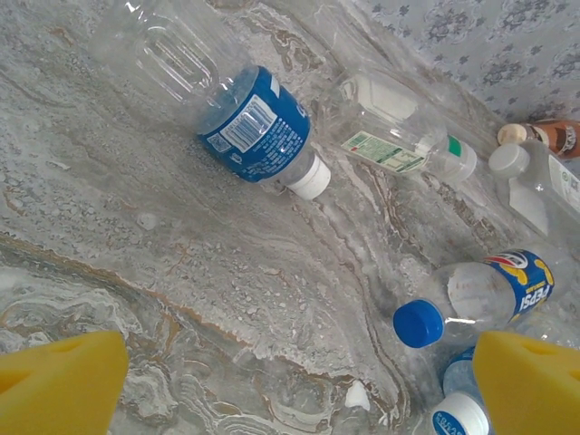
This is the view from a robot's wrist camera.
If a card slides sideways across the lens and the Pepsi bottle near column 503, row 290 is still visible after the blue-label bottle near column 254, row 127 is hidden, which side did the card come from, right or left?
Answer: left
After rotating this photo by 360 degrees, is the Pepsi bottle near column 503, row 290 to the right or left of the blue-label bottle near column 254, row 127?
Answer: right
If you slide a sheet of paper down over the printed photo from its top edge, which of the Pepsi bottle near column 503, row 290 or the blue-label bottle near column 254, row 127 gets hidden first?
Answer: the blue-label bottle
